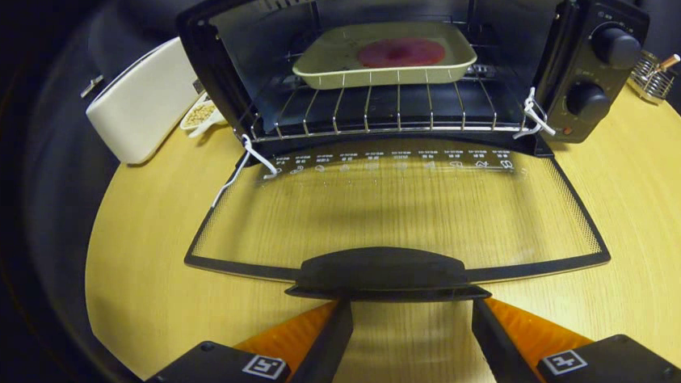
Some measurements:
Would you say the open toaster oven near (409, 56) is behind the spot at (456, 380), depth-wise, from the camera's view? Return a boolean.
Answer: True
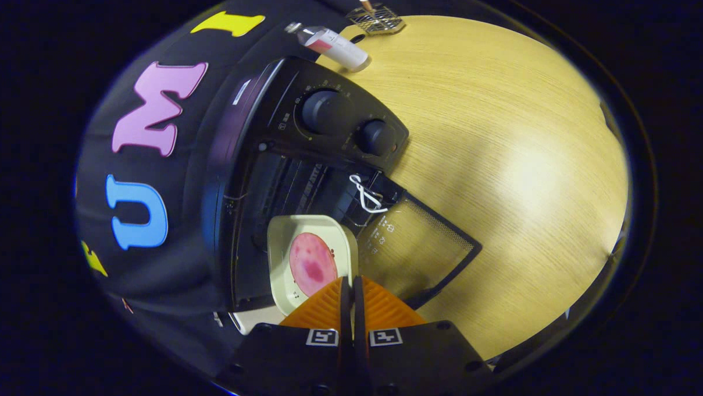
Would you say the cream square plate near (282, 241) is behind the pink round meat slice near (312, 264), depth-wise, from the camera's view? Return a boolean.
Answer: True
